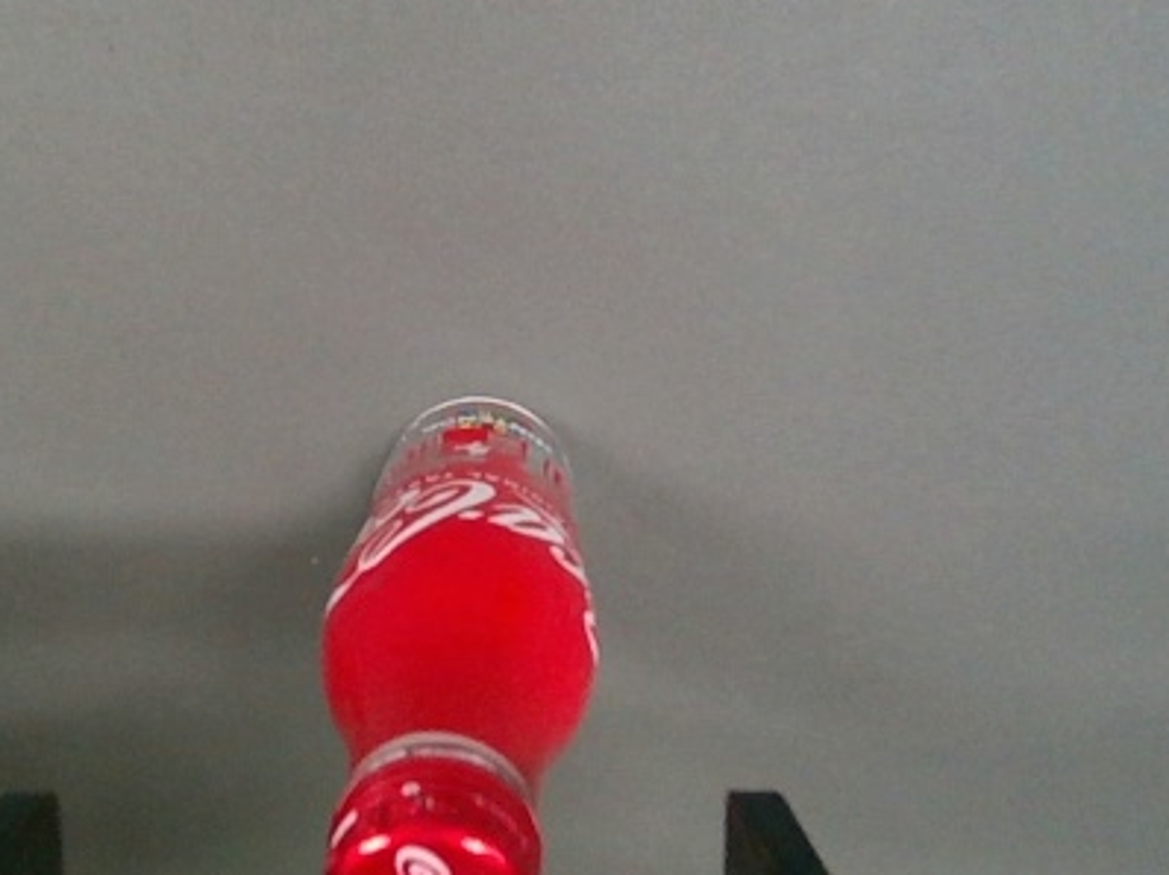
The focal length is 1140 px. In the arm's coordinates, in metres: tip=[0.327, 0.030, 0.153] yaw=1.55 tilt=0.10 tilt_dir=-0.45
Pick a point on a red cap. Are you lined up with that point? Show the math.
Red cap: pixel (433, 852)
Spot straight below the gripper: (379, 816)
Gap right in the image ≈ 0.008 m
Gap up in the image ≈ 0.002 m
Image right, in the arm's axes = (cos(yaw), sin(yaw)) = (cos(1.55), sin(1.55)) = (0.021, 1.000)
Image up, in the arm's axes = (-sin(yaw), cos(yaw)) = (-1.000, 0.021)
Move = gap right × image right + gap up × image up = 0.008 × (0.021, 1.000) + 0.002 × (-1.000, 0.021) = (-0.002, 0.008) m
New position = tip + move = (0.327, 0.030) + (-0.002, 0.008) = (0.325, 0.038) m
Distance to move = √((-0.002)² + 0.008²) = 0.008 m
Lined up (within 0.02 m)? 0.008 < 0.02, so yes
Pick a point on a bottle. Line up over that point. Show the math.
Bottle: pixel (459, 647)
Spot straight below the gripper: (379, 816)
Gap right in the image ≈ 0.010 m
Gap up in the image ≈ 0.011 m
Image right, in the arm's axes = (cos(yaw), sin(yaw)) = (cos(1.55), sin(1.55)) = (0.021, 1.000)
Image up, in the arm's axes = (-sin(yaw), cos(yaw)) = (-1.000, 0.021)
Move = gap right × image right + gap up × image up = 0.010 × (0.021, 1.000) + 0.011 × (-1.000, 0.021) = (-0.011, 0.010) m
New position = tip + move = (0.327, 0.030) + (-0.011, 0.010) = (0.316, 0.040) m
Distance to move = √((-0.011)² + 0.010²) = 0.015 m
Lined up before the move (within 0.02 m)? 0.015 < 0.02, so yes
